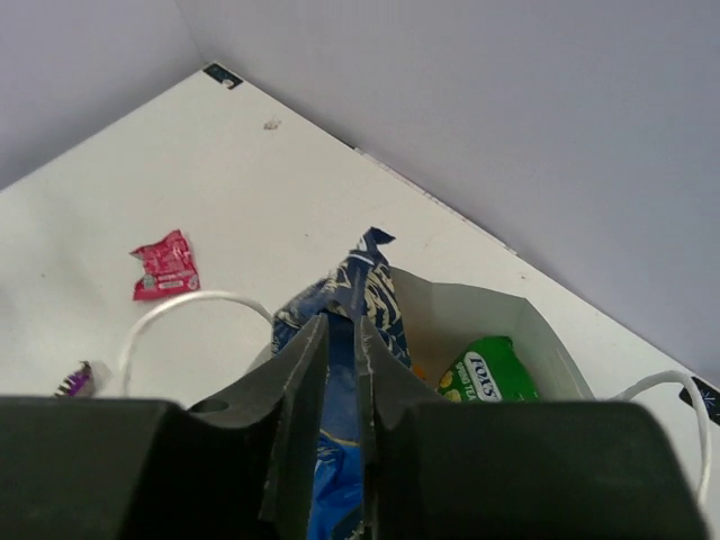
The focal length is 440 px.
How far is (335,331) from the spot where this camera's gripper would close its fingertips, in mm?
31

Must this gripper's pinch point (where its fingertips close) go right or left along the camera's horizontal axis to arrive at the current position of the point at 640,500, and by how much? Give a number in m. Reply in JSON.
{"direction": "right", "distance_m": 0.025}

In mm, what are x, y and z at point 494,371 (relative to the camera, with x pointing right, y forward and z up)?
(91, 297, -64)

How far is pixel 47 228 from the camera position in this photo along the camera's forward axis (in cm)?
72.2

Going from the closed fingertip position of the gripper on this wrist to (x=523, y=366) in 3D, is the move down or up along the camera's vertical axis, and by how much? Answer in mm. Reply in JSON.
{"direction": "down", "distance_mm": 44}

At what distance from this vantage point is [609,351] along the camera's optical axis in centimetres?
50.6

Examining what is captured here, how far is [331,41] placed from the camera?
1.980 feet

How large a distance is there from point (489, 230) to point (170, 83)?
74.9cm

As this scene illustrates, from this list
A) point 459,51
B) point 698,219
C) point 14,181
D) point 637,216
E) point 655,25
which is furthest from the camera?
point 14,181

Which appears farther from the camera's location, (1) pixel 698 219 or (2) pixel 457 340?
(1) pixel 698 219

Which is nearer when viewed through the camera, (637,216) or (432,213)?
(637,216)

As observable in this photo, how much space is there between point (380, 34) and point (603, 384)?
0.481 metres

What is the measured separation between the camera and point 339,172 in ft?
2.327

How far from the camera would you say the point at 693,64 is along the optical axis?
314mm

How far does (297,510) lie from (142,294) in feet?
1.950

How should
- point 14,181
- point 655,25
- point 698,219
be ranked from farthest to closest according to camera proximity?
point 14,181, point 698,219, point 655,25

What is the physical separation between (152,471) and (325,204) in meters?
0.655

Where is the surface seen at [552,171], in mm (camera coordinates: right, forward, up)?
(206, 469, 112)

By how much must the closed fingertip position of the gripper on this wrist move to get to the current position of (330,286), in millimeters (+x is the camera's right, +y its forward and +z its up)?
(-6, 38, 12)

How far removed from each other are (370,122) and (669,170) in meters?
0.409

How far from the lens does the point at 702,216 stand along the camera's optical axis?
1.237 feet

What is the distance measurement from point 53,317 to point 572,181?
0.699 metres

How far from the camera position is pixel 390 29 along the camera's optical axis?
508 millimetres

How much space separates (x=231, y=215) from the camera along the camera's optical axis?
2.258ft

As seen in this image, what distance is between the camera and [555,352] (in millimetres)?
259

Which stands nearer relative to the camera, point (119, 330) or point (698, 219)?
point (698, 219)

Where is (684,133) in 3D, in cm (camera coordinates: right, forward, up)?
(25.7, 34.6, 11.4)
